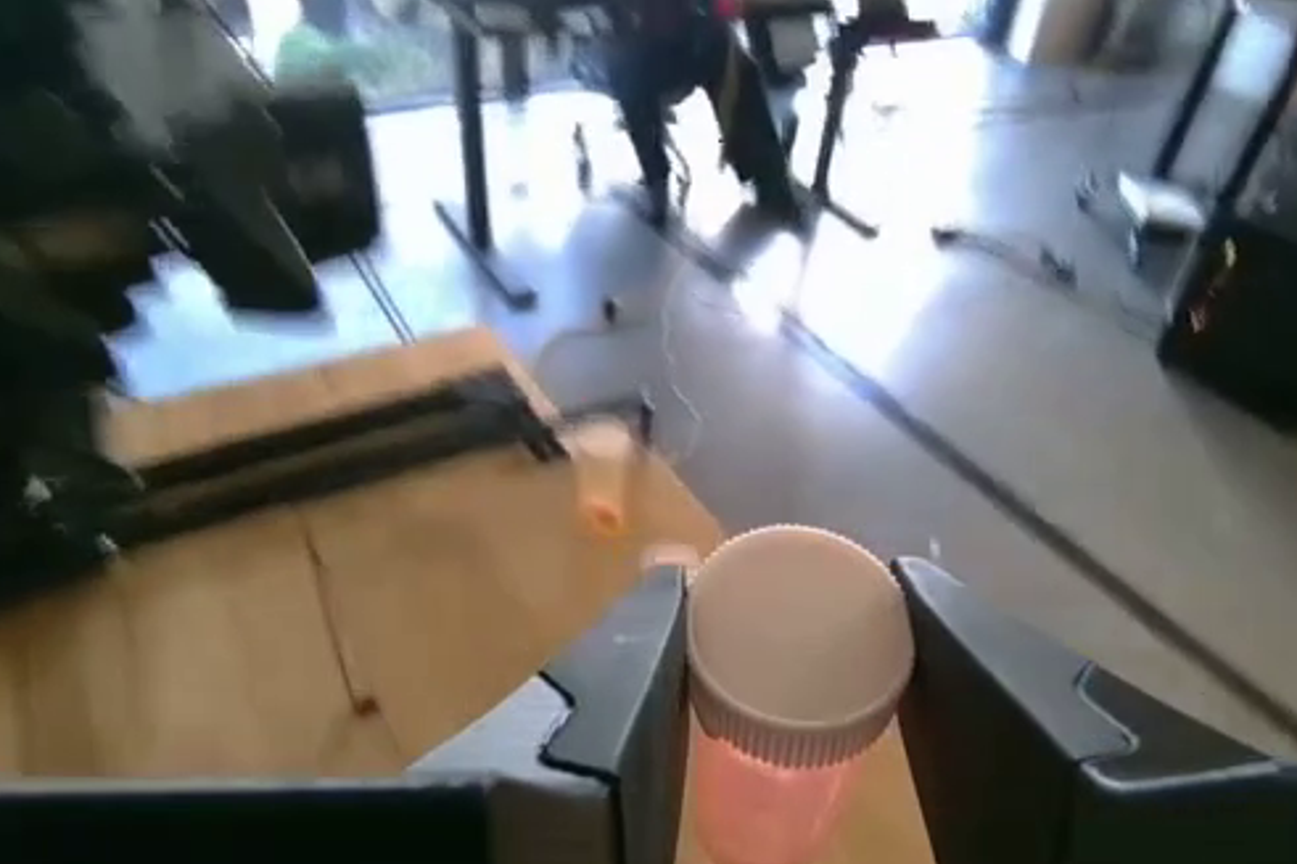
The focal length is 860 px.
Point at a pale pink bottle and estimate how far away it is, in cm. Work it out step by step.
Location: (799, 646)
Endpoints: (697, 708), (895, 704)
Apparent size = √((895 - 697)² + (708 - 704)²) = 198 px
Physical size ≈ 2.1 cm
Depth = focal length × physical size / apparent size = 860 × 2.1 / 198 = 9.1 cm
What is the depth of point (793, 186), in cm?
323.8
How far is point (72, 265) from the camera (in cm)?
22.4
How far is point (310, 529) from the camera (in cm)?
64.7
